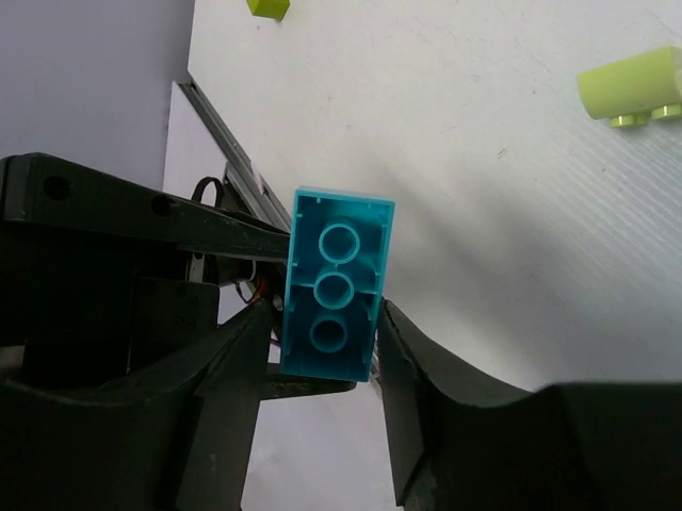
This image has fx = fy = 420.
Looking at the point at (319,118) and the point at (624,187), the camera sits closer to the point at (624,187).
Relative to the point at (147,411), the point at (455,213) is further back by 23.5 cm.
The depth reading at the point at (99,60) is 54.8 cm.
